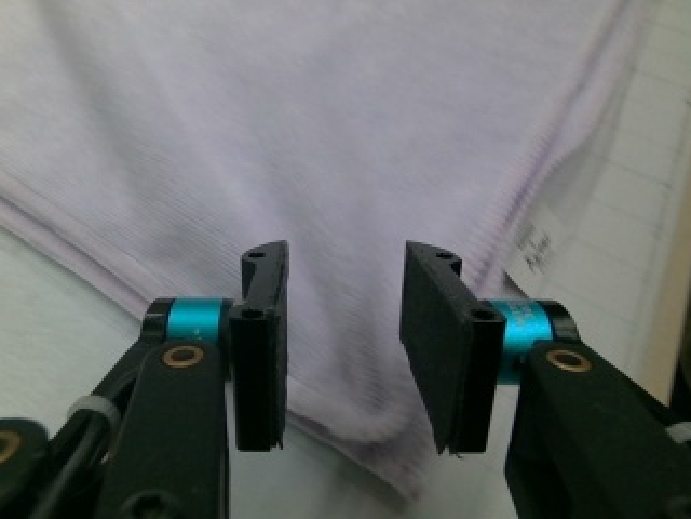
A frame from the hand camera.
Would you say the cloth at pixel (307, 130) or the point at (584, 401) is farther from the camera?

cloth at pixel (307, 130)

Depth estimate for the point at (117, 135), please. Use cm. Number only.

15.9

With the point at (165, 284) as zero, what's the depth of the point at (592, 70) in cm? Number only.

7.0

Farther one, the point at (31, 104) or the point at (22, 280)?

point at (31, 104)

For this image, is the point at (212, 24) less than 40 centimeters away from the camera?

yes

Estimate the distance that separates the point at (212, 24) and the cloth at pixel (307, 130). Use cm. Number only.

7.5

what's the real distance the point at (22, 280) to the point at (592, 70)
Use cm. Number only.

22.4

